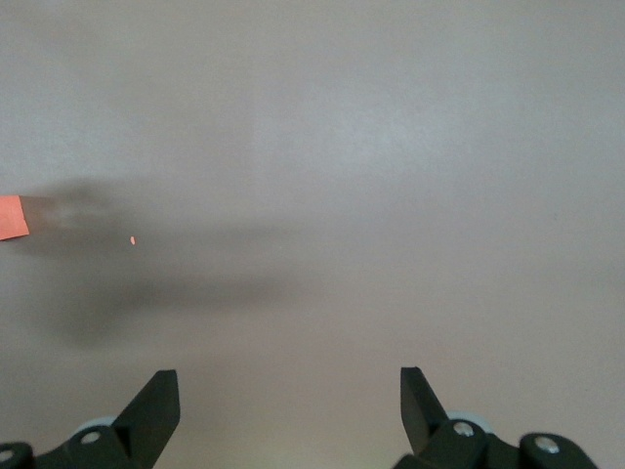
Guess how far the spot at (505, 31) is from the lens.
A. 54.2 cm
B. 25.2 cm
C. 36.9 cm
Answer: A.
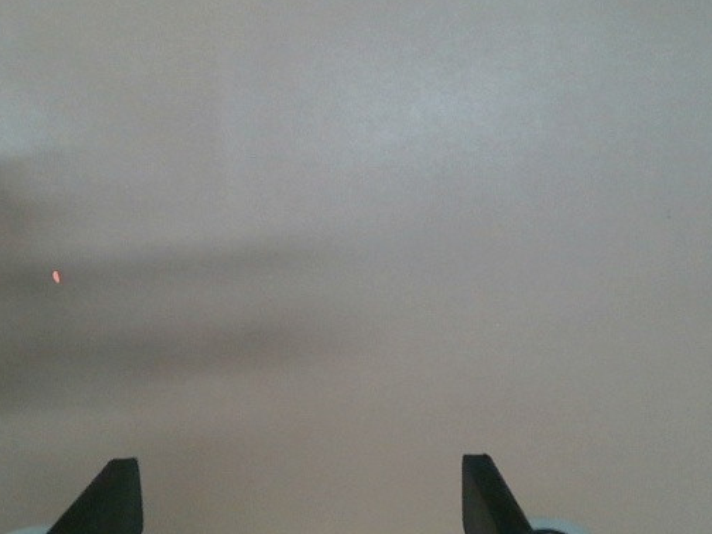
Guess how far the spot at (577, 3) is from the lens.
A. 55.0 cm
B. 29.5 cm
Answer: A.
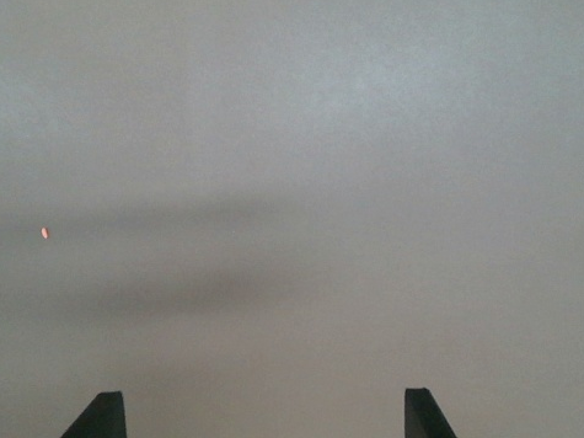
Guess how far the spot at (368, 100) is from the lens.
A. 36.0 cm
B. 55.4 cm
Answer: B.
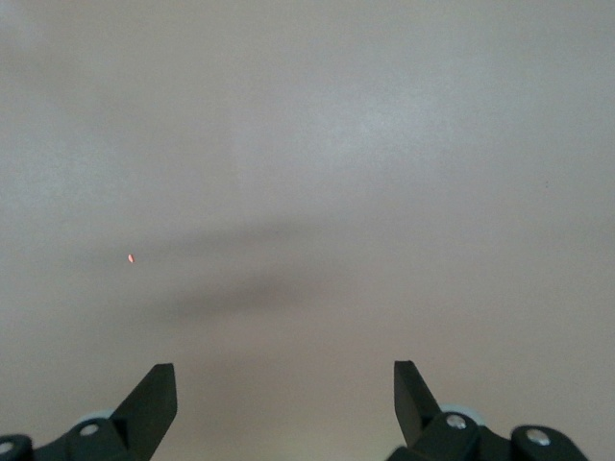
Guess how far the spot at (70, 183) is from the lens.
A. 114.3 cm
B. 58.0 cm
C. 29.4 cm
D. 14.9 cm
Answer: B.
